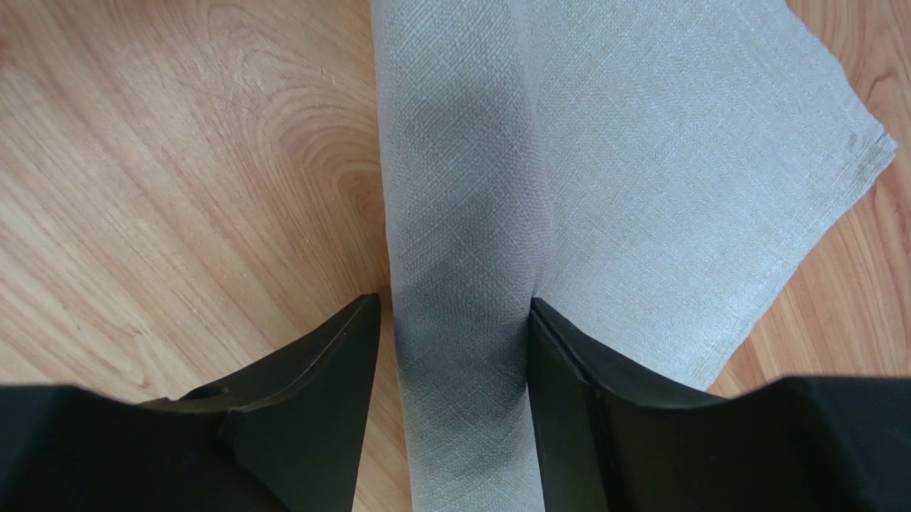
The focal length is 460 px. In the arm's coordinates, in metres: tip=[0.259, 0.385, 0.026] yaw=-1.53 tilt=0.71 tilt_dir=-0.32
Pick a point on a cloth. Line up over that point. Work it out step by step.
Cloth: at (634, 144)
Where the gripper would land: (447, 307)
Offset right in the image ~ 0.072 m
Offset up in the image ~ 0.051 m
Image right, in the arm's axes = (cos(yaw), sin(yaw)) = (cos(-1.53), sin(-1.53)) = (0.041, -0.999)
Image up, in the arm's axes = (-sin(yaw), cos(yaw)) = (0.999, 0.041)
Move = offset right * image right + offset up * image up = 0.072 * (0.041, -0.999) + 0.051 * (0.999, 0.041) = (0.054, -0.070) m
Target = tip + move = (0.259, 0.385) + (0.054, -0.070) = (0.313, 0.315) m
Length of the move = sqrt(0.054**2 + (-0.070)**2) = 0.088 m
Lined up to begin with (within 0.02 m)? 0.088 >= 0.02, so no
